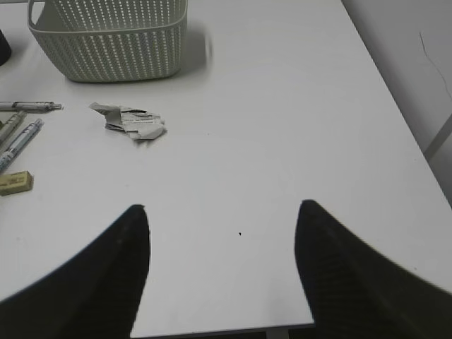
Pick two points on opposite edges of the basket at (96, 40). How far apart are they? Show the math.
Actual size: about 18.7 cm
Opposite edges: (37, 40), (184, 40)
Size in pixels = 184 - 37 = 147 px
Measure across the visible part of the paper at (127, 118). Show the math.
Actual size: about 3.1 cm
Opposite edges: (125, 131), (129, 107)
Size in pixels = sqrt((129 - 125)^2 + (131 - 107)^2) = 24 px
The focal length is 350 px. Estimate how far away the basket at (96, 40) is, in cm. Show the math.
Distance = focal length * actual size / size in pixels = 350 * 18.7 / 147 = 44.5 cm
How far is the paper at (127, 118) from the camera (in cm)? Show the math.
Distance = focal length * actual size / size in pixels = 350 * 3.1 / 24 = 45.2 cm
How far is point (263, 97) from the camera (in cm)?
48.4
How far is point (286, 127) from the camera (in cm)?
44.8
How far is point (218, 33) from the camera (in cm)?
58.3
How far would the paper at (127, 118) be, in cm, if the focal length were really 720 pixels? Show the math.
Distance = focal length * actual size / size in pixels = 720 * 3.1 / 24 = 93.0 cm
